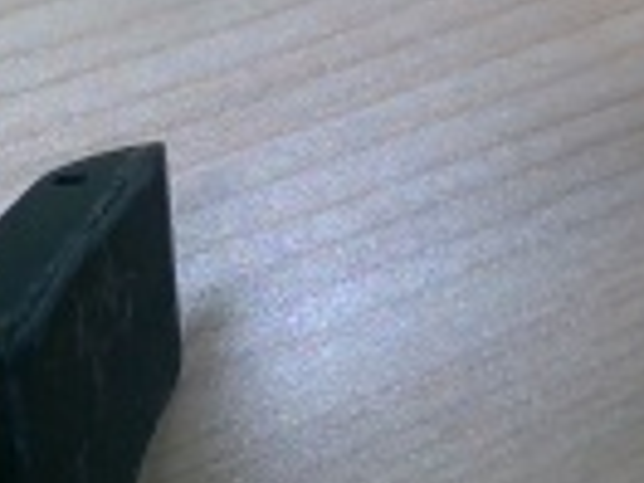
closer to viewer pixel [100, 217] vs pixel [529, 75]: Pixel [100, 217]
larger camera distance pixel [568, 412] or pixel [31, 300]: Pixel [568, 412]
pixel [509, 465] depth: 10.1 centimeters
nearer item, pixel [553, 231] vs pixel [90, 290]: Pixel [90, 290]
d(pixel [553, 231], pixel [568, 412]): 1.9 centimeters
